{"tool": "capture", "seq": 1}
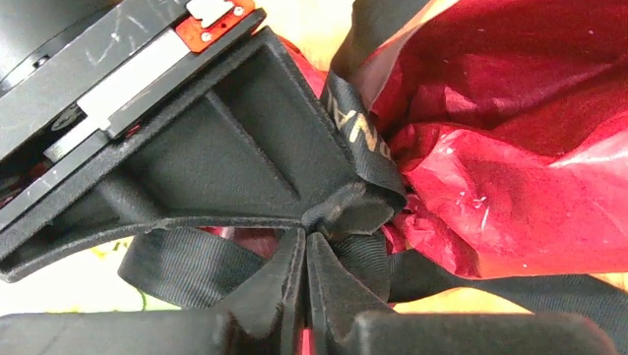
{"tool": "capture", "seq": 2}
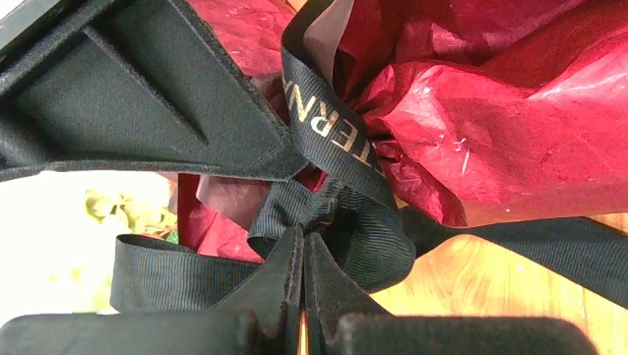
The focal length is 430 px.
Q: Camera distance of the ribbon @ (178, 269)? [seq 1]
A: 14.0 cm
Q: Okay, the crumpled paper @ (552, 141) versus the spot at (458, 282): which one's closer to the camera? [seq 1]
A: the crumpled paper @ (552, 141)
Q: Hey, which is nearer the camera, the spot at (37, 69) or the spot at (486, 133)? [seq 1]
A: the spot at (37, 69)
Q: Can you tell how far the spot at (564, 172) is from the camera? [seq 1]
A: 10.1 cm
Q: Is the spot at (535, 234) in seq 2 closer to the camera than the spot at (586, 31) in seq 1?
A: no
